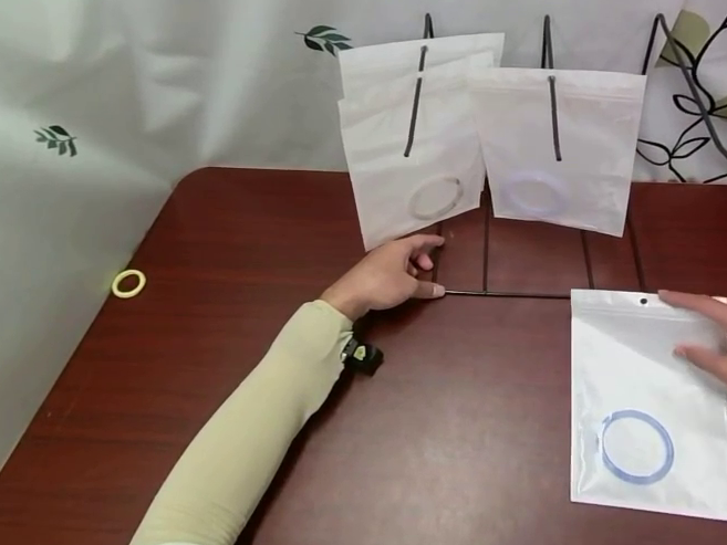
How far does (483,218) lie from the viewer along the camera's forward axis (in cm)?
67.0

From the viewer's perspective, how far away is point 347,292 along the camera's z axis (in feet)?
1.738

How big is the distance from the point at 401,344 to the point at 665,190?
439mm

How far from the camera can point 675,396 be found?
0.483 meters

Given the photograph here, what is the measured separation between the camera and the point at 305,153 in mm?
762

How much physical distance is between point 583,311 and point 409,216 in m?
0.232

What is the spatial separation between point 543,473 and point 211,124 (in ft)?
2.024

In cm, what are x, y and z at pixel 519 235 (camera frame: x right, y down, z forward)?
(20.4, -5.3, 64.8)

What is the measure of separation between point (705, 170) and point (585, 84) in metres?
0.365

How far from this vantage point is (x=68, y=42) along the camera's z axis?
55.3cm

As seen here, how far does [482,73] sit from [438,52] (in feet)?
0.153

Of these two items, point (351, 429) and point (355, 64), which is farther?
point (351, 429)

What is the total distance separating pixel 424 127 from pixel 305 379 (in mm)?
288

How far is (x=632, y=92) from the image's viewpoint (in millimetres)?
388

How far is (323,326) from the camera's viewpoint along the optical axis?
1.690 feet

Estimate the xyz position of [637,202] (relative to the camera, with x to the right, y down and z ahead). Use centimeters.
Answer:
(37.8, -10.5, 64.6)

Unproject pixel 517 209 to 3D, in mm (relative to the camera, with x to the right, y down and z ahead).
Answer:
(187, -85, 599)

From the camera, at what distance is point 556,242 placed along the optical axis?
631 millimetres

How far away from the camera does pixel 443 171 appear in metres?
0.550
